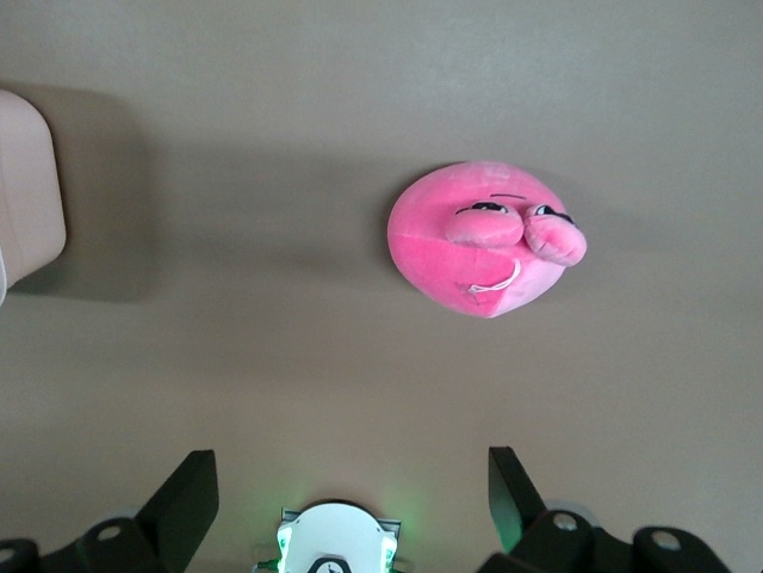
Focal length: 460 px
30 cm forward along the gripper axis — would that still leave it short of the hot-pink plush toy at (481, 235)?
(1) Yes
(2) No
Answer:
(2) No
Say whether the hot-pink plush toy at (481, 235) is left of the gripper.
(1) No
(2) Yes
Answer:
(1) No
